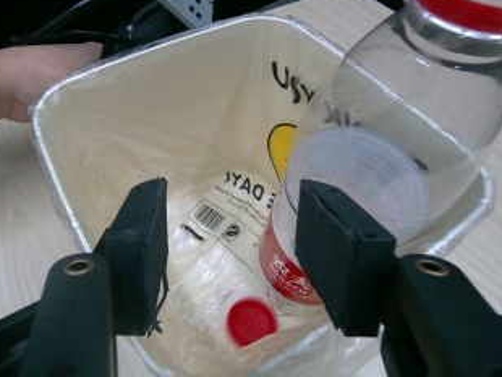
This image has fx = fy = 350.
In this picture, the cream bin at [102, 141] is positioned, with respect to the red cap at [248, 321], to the left.
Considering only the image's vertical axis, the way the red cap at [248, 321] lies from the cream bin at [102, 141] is down.
